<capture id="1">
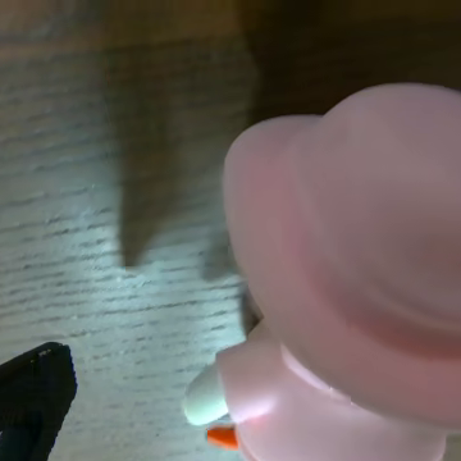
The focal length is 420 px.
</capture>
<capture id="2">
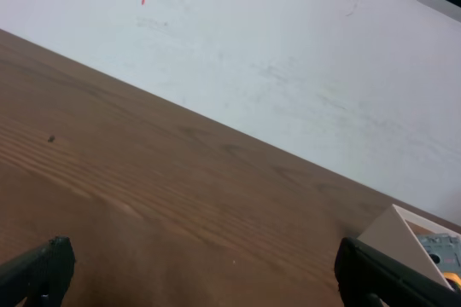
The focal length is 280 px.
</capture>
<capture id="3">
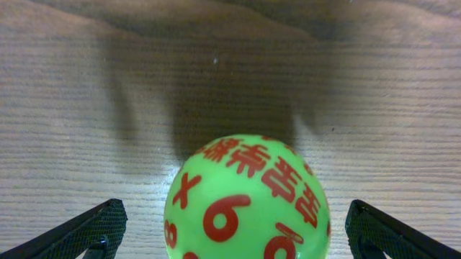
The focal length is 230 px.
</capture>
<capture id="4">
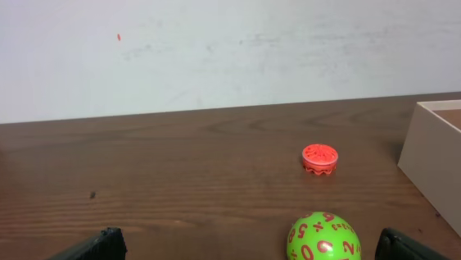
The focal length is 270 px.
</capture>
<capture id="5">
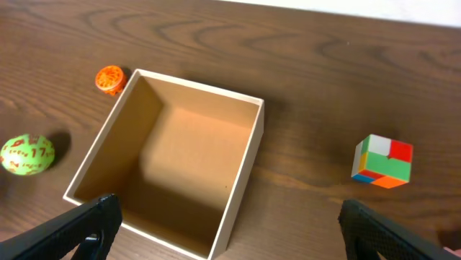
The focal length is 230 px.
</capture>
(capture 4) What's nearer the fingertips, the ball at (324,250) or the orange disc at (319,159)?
The ball.
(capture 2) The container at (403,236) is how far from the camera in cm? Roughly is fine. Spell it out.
Thirty-two centimetres.
